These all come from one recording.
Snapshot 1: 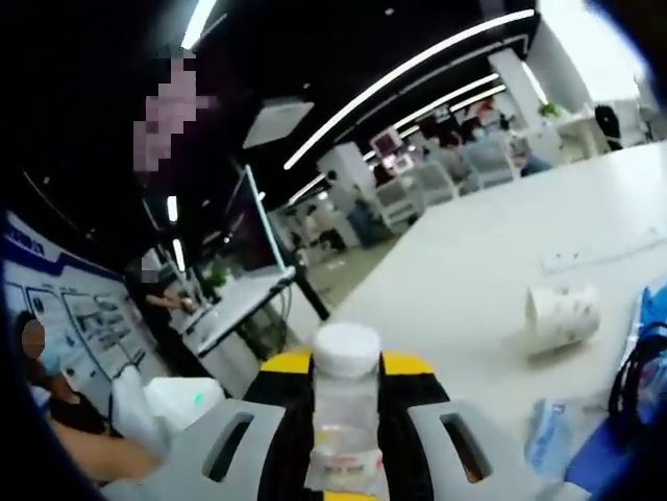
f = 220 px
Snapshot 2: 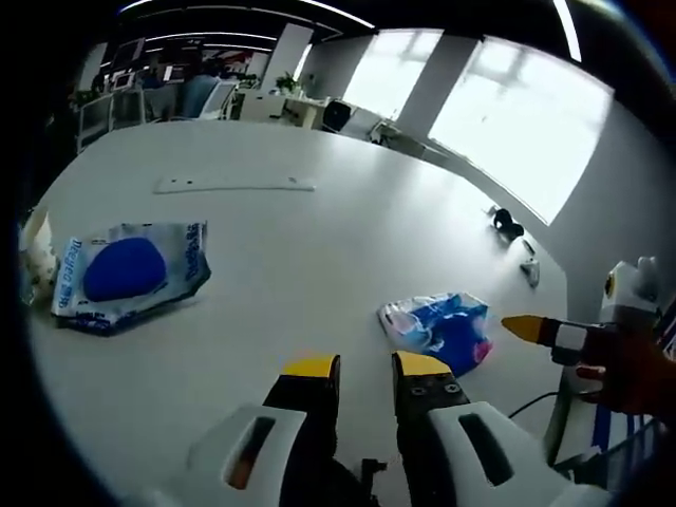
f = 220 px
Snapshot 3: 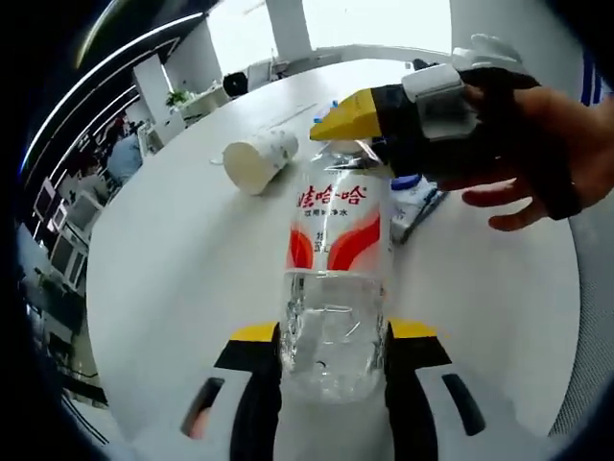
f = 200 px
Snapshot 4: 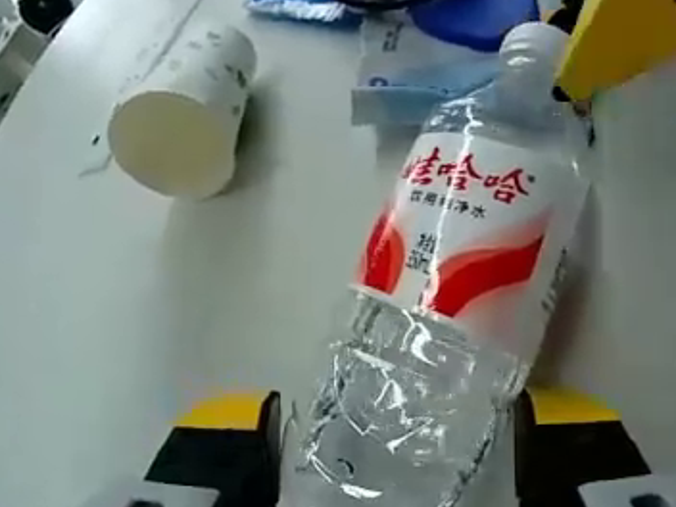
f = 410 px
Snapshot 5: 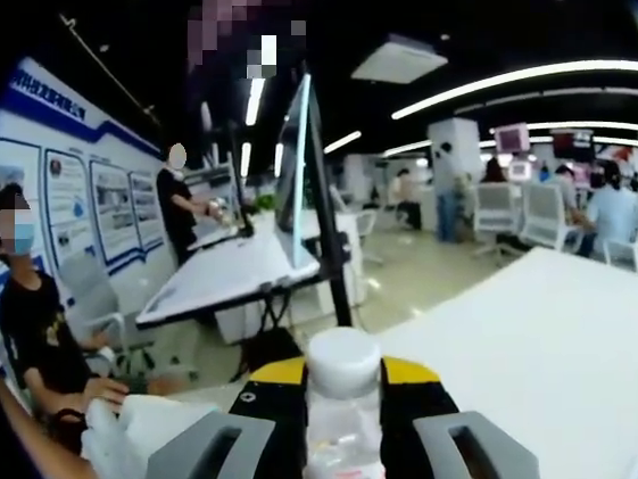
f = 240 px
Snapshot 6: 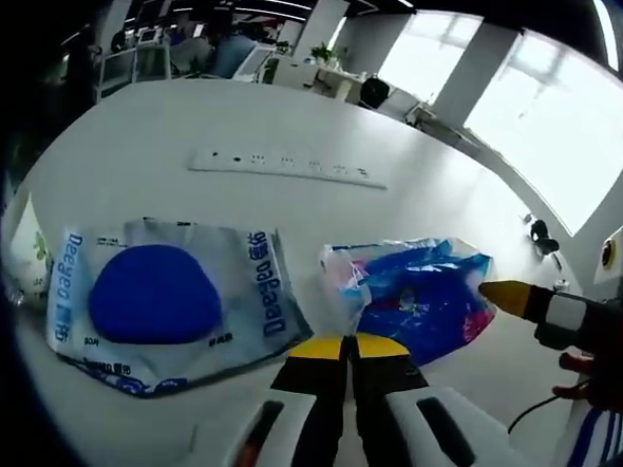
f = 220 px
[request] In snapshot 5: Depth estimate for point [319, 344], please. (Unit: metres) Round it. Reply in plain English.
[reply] About 0.1 meters from the camera.
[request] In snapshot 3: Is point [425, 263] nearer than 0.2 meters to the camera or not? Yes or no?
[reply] yes
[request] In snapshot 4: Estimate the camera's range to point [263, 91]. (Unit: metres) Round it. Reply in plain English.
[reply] 0.2 meters.
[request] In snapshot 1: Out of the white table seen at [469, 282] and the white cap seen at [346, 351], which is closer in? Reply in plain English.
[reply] The nearer one is the white cap.
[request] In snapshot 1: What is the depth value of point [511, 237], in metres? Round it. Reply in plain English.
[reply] About 0.4 meters from the camera.
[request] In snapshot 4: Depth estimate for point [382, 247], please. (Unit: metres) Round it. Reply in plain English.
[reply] Around 0.1 meters.
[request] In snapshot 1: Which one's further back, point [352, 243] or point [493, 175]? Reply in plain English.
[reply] Point [352, 243].
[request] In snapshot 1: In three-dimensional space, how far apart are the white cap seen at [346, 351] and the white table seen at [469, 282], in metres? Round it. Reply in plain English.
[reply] That's roughly 0.3 meters.
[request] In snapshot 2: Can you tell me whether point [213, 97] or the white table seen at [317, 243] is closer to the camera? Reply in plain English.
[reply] It's the white table seen at [317, 243].
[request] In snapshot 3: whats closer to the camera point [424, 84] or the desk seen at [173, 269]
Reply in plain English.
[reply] Point [424, 84] is nearer.
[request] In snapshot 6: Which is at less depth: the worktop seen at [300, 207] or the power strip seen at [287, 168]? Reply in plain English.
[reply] Should be the worktop.
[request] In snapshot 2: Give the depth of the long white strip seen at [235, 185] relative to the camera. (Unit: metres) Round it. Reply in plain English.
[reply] Somewhere near 0.3 meters.
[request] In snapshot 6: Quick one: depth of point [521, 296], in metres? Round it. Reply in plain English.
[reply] The depth is 0.1 meters.
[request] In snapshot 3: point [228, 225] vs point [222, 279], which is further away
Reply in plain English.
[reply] Point [228, 225] is further.
